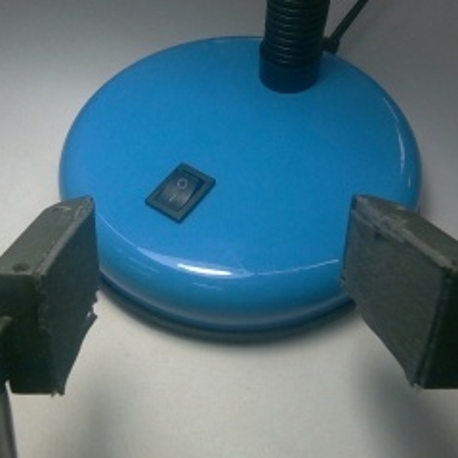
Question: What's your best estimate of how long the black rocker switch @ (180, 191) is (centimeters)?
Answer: 2.1 cm end to end.

